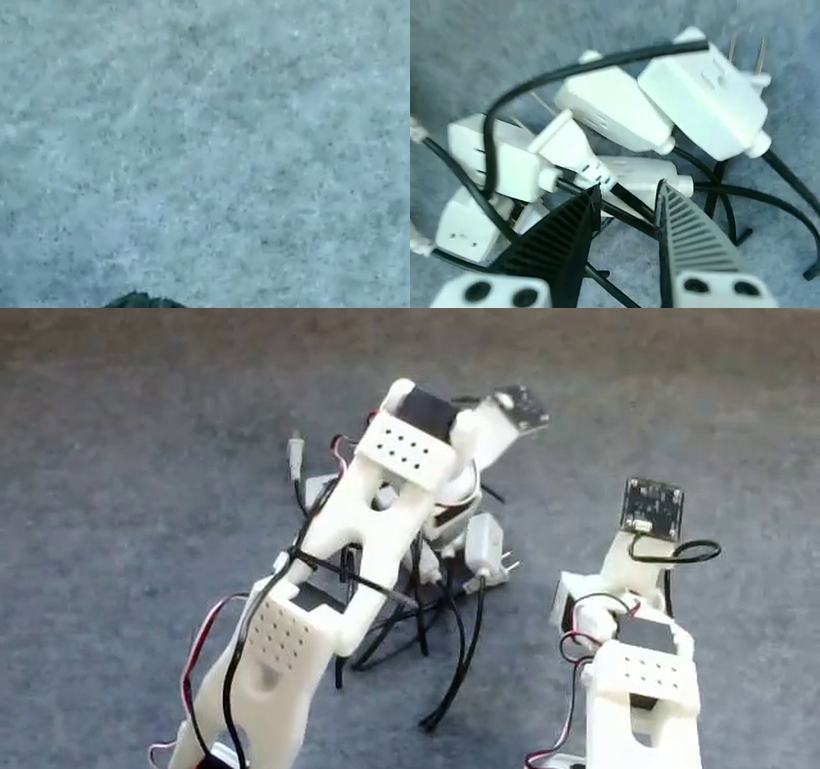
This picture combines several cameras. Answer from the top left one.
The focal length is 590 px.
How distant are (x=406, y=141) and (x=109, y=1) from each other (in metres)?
0.090

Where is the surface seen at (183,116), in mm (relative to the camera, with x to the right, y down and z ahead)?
(-6, -10, 163)

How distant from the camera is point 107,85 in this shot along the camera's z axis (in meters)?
0.164

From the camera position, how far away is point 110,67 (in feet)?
0.542

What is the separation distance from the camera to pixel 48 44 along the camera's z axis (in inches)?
6.56

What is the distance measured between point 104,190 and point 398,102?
0.084 m

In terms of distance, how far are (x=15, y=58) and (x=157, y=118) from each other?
0.043m

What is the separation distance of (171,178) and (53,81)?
0.042 metres

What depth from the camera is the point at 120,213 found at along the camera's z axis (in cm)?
15.7

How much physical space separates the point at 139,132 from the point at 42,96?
0.029m

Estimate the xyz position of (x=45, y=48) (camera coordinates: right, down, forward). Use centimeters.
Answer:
(-4.4, -2.9, 16.6)

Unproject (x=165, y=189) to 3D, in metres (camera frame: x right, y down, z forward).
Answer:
(-0.010, 0.009, 0.159)

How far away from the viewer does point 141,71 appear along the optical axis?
0.165m

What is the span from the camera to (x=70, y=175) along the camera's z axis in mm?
159

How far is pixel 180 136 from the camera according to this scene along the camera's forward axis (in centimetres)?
16.2

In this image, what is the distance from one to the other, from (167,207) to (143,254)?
0.046 feet

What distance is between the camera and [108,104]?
0.163m

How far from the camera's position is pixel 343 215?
0.159 metres
